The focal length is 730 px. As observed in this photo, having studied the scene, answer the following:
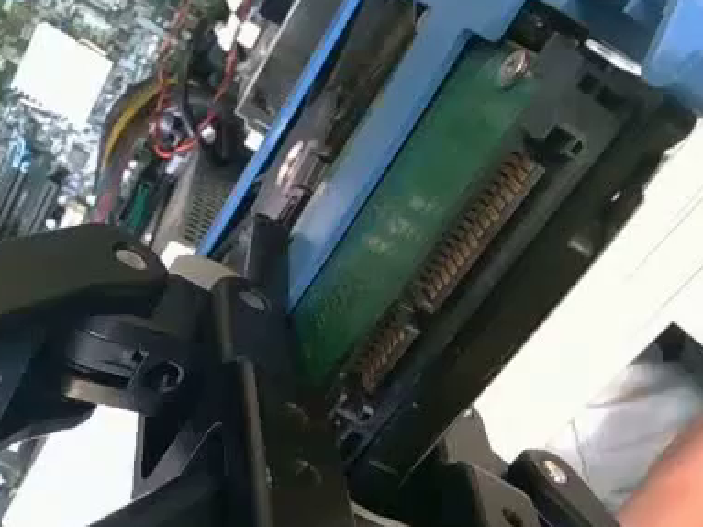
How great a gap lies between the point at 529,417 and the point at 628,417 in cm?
24.5

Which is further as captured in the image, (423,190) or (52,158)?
(52,158)

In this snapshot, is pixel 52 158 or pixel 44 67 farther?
pixel 52 158

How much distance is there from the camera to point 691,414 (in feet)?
2.627

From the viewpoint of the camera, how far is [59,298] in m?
0.090

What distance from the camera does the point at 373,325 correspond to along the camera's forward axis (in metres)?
0.113

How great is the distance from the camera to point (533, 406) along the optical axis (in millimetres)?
581

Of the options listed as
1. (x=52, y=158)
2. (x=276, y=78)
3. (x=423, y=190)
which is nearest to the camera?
(x=423, y=190)

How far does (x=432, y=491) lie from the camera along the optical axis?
4.34 inches

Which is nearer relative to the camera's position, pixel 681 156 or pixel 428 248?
pixel 428 248

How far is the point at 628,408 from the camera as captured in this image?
30.39 inches

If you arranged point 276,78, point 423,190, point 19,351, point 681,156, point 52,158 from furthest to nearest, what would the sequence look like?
1. point 681,156
2. point 52,158
3. point 276,78
4. point 423,190
5. point 19,351

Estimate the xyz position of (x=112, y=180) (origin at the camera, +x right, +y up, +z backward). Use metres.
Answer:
(-0.125, 0.043, -0.374)

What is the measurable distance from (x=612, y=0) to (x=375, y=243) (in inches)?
1.90

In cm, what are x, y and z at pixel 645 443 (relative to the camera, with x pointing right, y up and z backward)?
(31.6, -19.5, -79.7)

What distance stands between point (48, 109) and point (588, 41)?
381 millimetres

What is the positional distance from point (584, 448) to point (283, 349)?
2.396 ft

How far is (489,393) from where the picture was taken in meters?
0.570

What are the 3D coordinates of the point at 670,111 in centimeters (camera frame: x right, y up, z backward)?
(3.8, 1.8, -9.1)

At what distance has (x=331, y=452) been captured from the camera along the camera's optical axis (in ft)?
0.286

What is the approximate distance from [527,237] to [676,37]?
0.029 metres

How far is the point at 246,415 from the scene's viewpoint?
0.085 meters

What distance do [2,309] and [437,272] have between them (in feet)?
0.193
